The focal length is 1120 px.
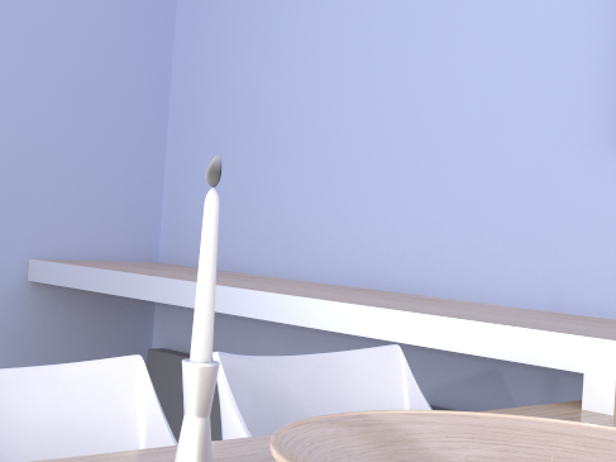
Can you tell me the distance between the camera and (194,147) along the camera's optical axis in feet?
11.1

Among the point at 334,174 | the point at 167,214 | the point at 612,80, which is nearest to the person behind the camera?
the point at 612,80

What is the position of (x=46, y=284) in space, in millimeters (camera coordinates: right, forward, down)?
(-750, 3192, 152)

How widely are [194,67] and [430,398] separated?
4.25 feet

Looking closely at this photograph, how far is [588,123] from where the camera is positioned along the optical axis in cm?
244

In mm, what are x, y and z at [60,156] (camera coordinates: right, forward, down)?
(-715, 3201, -215)

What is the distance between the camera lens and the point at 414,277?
2765mm

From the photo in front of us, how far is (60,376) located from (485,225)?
1.32m

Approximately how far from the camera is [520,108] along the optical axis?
2567 millimetres

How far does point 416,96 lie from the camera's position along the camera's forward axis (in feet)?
9.13

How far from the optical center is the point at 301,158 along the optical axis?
3.05 meters

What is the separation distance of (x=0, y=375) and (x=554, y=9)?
1.55m

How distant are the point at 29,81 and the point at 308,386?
5.18ft

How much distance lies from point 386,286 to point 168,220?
35.4 inches

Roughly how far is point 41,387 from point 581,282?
1316 millimetres

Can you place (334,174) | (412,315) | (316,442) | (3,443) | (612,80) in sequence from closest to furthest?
(316,442), (3,443), (412,315), (612,80), (334,174)

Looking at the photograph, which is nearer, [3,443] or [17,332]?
[3,443]

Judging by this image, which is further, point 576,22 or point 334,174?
point 334,174

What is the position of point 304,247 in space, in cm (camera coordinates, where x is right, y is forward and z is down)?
(-1, 303, 4)

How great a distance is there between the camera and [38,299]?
318 cm

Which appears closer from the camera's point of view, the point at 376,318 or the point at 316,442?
the point at 316,442

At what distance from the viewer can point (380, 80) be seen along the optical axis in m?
2.87

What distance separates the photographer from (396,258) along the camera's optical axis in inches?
110
